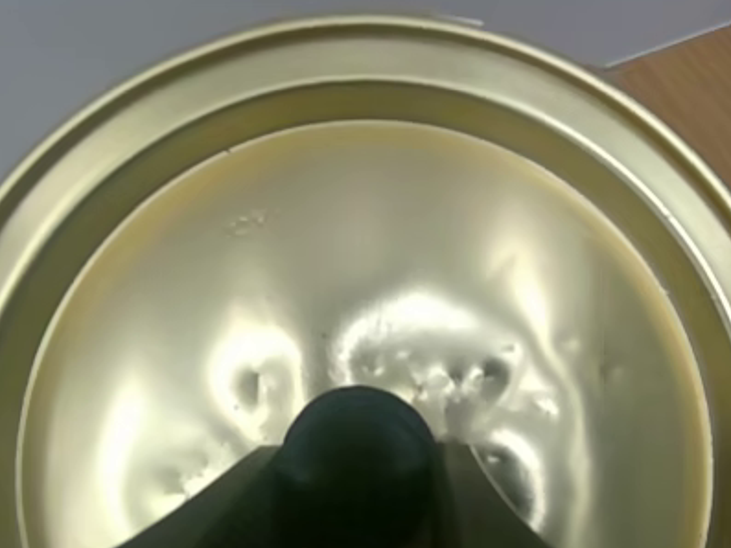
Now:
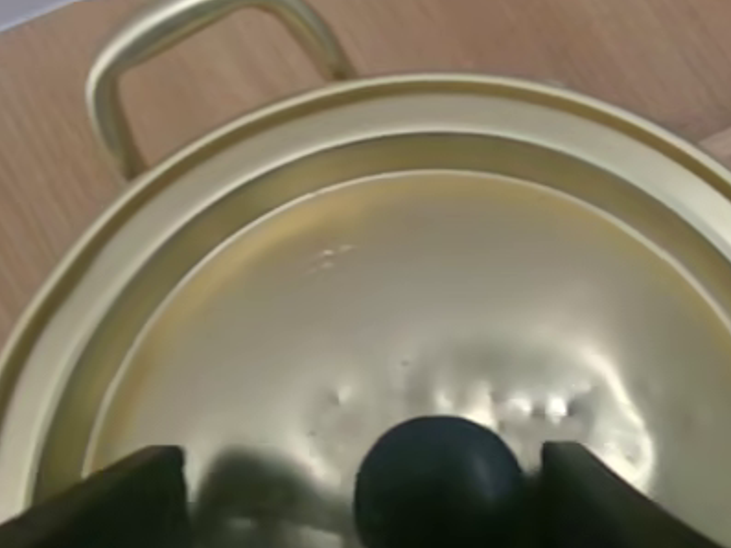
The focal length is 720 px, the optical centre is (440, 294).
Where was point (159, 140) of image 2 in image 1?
hidden
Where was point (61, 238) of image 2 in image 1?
hidden
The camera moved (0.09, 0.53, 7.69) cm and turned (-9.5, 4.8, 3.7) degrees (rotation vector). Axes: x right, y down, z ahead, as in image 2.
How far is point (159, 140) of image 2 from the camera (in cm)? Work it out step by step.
In image 1: hidden, so can't triangulate
Depth ≈ 23.3 cm
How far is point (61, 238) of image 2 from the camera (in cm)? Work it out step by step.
In image 1: hidden, so can't triangulate
Depth ≈ 22.3 cm
